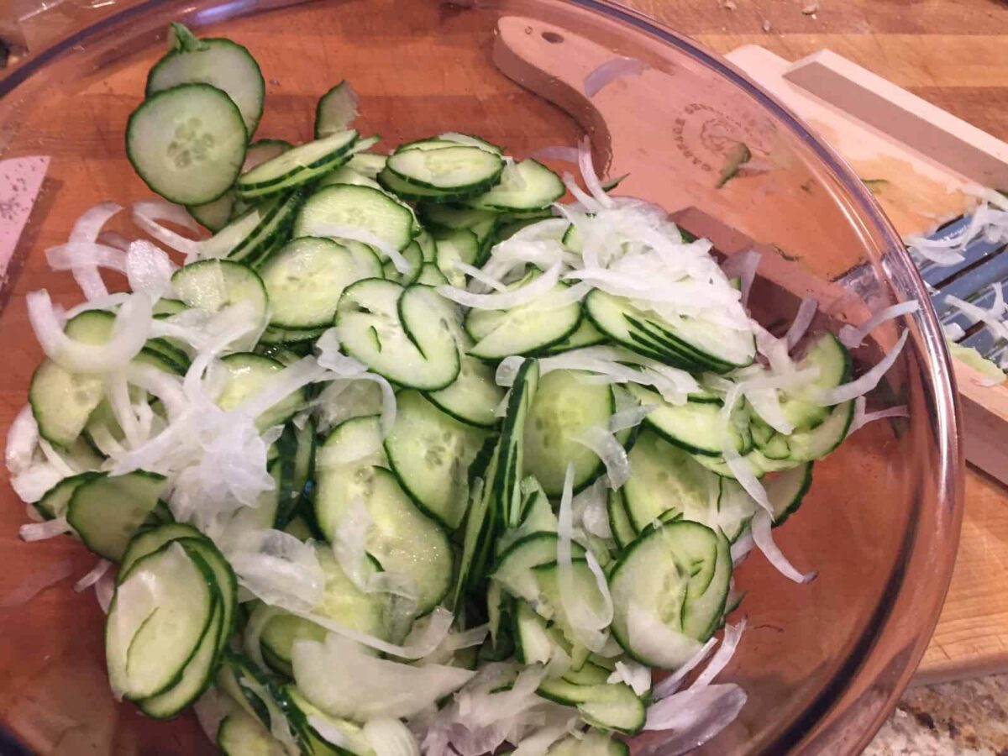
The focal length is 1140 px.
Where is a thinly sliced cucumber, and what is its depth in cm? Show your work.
Location: (157, 620)
Opposite edges: (125, 696), (187, 551)
Size in pixels = √((187 - 125)² + (696 - 551)²) = 158 px
Real size ≈ 5.0 cm
Distance from the camera = focal length · real size / size in pixels = 1140 · 5.0 / 158 = 36.1 cm
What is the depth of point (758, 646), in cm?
43.9
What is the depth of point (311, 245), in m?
0.449
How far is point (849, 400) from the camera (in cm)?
46.1
